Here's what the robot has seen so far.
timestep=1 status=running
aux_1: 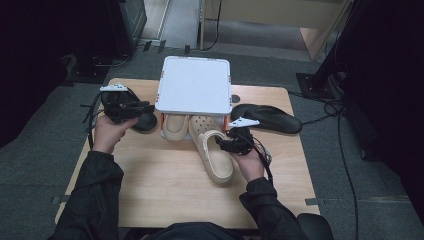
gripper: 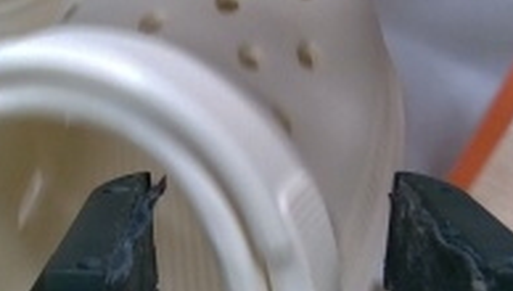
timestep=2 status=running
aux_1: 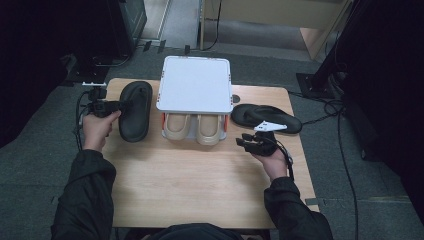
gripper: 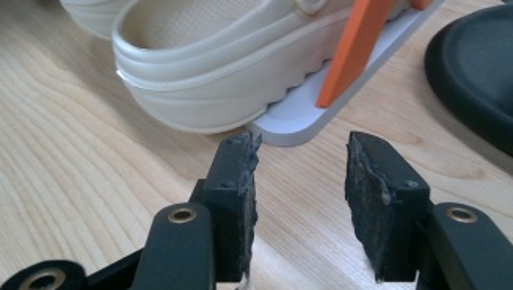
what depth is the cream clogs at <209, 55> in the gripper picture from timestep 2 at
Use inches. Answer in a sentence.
The cream clogs at <209, 55> in the gripper picture from timestep 2 has a depth from the camera of 6.1 in.
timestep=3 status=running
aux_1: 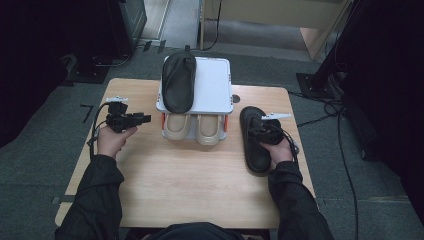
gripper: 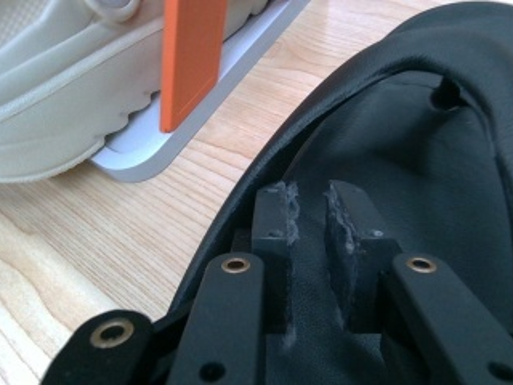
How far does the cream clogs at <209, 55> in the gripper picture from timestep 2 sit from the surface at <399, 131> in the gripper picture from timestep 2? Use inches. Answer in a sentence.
The distance of the surface at <399, 131> in the gripper picture from timestep 2 from the cream clogs at <209, 55> in the gripper picture from timestep 2 is about 4.3 in.
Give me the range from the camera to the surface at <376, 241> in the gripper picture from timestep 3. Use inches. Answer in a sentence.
Relative to the camera, the surface at <376, 241> in the gripper picture from timestep 3 sits at a depth of 2.9 in.
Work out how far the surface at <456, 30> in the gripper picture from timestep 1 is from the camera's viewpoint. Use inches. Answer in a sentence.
The camera is separated from the surface at <456, 30> in the gripper picture from timestep 1 by 9.2 in.
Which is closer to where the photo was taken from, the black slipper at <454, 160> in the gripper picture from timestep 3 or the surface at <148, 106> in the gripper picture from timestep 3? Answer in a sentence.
Between the surface at <148, 106> in the gripper picture from timestep 3 and the black slipper at <454, 160> in the gripper picture from timestep 3, the nearer to the camera turns out to be the black slipper at <454, 160> in the gripper picture from timestep 3.
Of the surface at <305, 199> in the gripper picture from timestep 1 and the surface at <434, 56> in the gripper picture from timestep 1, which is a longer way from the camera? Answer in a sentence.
Comparing the surface at <305, 199> in the gripper picture from timestep 1 with the surface at <434, 56> in the gripper picture from timestep 1, the object at greater depth is the surface at <434, 56> in the gripper picture from timestep 1.
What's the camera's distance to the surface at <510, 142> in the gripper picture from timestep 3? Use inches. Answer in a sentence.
The range from the camera to the surface at <510, 142> in the gripper picture from timestep 3 is 3.6 in.
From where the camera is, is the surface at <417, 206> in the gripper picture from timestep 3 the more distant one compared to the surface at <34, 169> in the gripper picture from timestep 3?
no
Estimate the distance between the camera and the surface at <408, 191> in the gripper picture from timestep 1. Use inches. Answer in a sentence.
Judging by eye, the surface at <408, 191> in the gripper picture from timestep 1 is 3.8 in from the camera.
